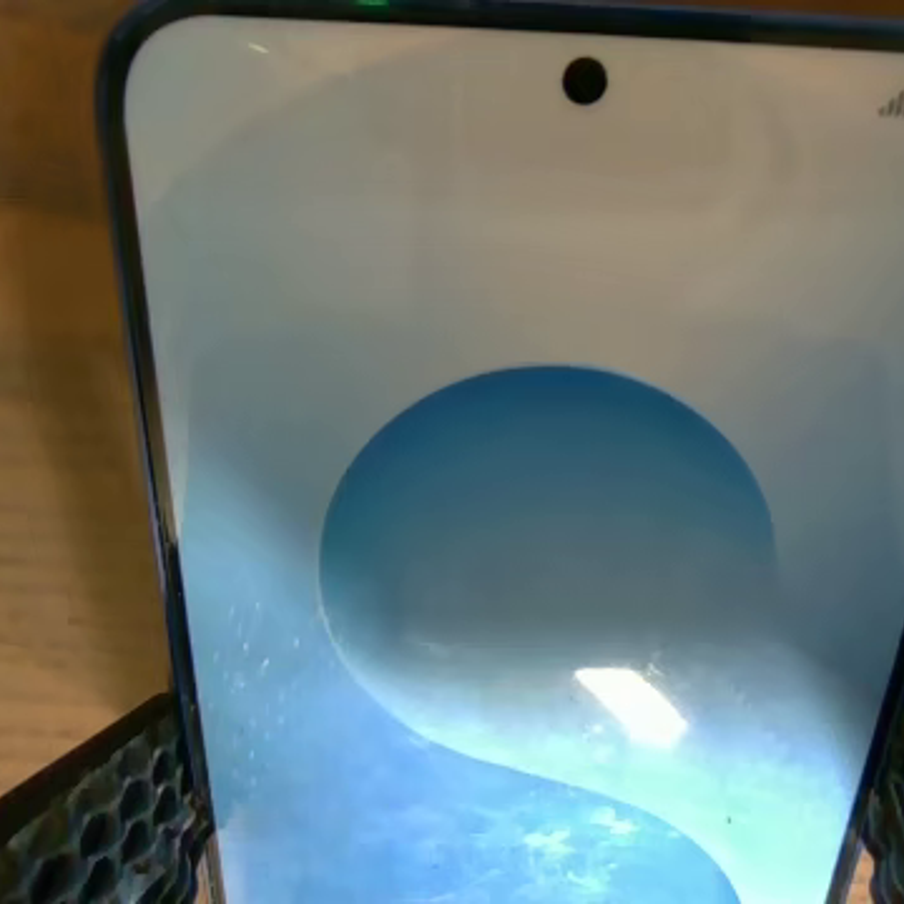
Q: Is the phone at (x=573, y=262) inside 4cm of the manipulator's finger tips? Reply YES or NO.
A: NO
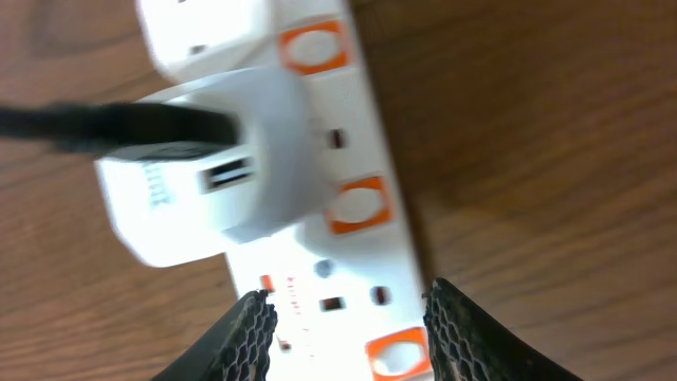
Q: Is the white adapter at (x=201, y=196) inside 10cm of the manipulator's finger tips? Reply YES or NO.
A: YES
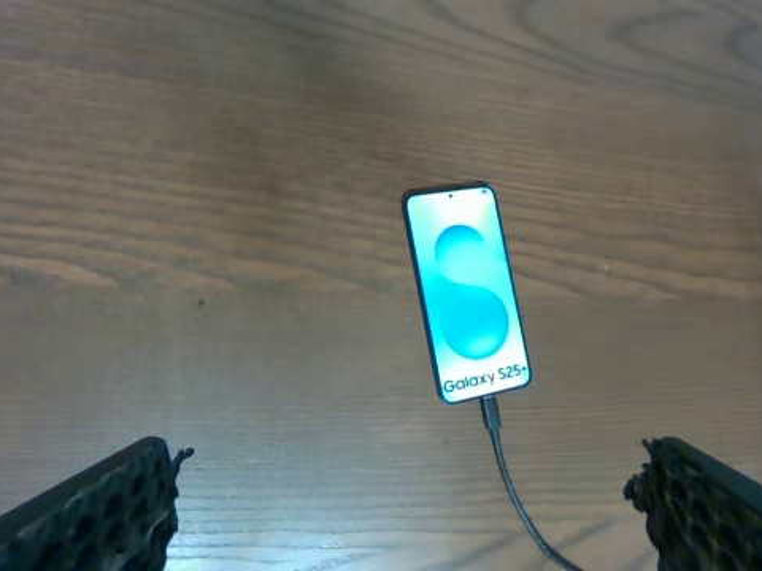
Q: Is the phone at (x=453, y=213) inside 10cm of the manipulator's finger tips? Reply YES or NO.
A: NO
